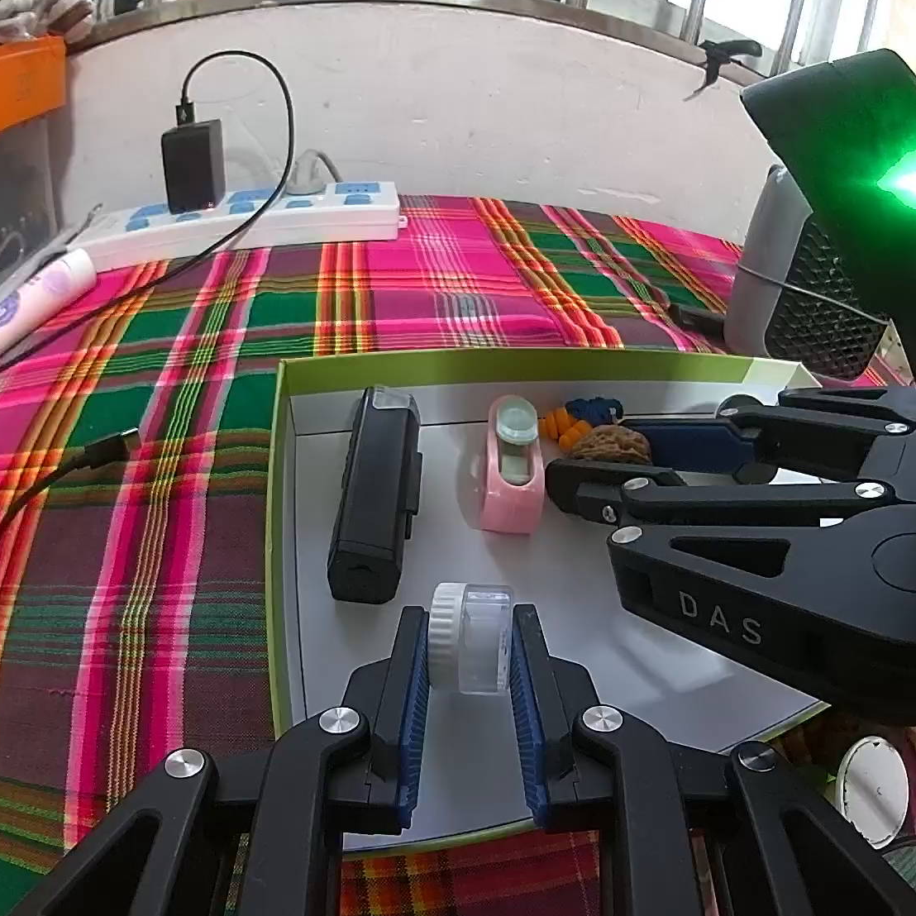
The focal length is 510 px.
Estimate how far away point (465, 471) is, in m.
0.180
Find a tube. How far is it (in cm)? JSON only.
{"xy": [69, 274], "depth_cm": 22.7}
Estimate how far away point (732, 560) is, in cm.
8.8
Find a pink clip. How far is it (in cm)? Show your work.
Location: (510, 506)
Edge pixels: (484, 463), (543, 465)
Size in pixels = √((543 − 484)² + (465 − 463)²) = 59 px
Physical size ≈ 1.8 cm
Depth = focal length × physical size / size in pixels = 510 × 1.8 / 59 = 15.6 cm
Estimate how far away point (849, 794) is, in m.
0.085
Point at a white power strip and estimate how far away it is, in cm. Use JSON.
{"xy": [345, 211], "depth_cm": 29.8}
